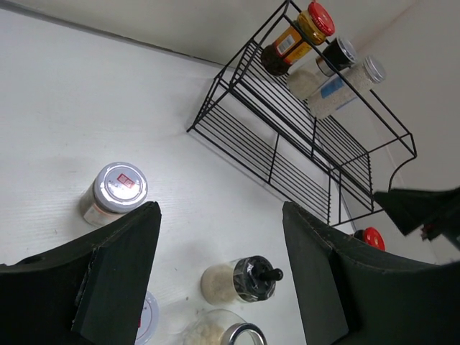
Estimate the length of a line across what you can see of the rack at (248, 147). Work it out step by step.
True size ≈ 56.4 cm
Edge pixels: (231, 60), (396, 172)
Size in pixels = √((396 − 231)² + (172 − 60)²) = 199 px
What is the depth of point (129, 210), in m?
0.33
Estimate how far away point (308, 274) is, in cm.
10.2
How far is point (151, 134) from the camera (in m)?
0.50
